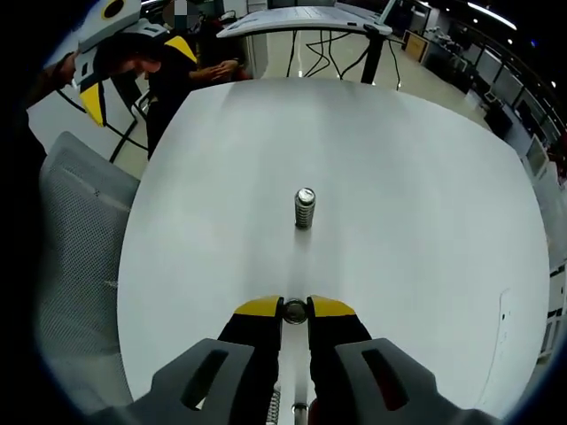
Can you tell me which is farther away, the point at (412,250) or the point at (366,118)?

the point at (366,118)

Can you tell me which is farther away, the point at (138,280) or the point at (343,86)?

the point at (343,86)

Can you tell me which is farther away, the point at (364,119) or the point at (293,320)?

the point at (364,119)

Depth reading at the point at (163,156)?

9.1 inches

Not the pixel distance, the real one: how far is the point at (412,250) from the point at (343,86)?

12.6 inches

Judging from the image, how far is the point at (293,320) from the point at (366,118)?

11.5 inches

